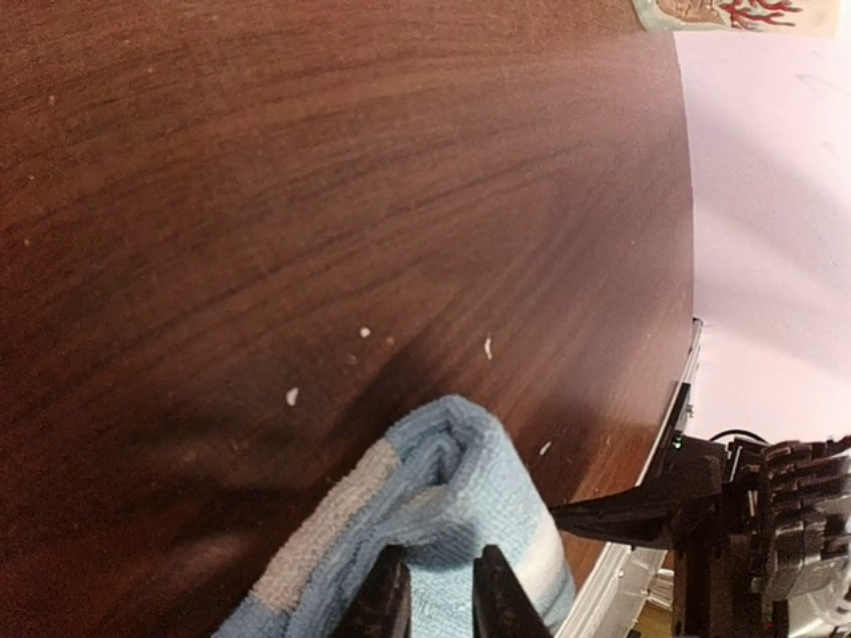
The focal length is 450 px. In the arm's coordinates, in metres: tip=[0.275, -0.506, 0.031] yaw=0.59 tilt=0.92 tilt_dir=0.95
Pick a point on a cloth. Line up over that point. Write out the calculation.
Cloth: pixel (442, 488)
Where the gripper would land: (441, 563)
Error right in the picture ≈ 0.005 m
Error up in the picture ≈ 0.016 m
Picture right, in the arm's axes = (cos(yaw), sin(yaw)) = (cos(0.59), sin(0.59)) = (0.831, 0.556)
Picture up, in the arm's axes = (-sin(yaw), cos(yaw)) = (-0.556, 0.831)
Move = error right × picture right + error up × picture up = 0.005 × (0.831, 0.556) + 0.016 × (-0.556, 0.831) = (-0.005, 0.016) m
Goal = tip + move = (0.275, -0.506) + (-0.005, 0.016) = (0.270, -0.490) m
Distance to move = √((-0.005)² + 0.016²) = 0.017 m
Lined up to begin with (within 0.02 m)? 0.017 < 0.02, so yes
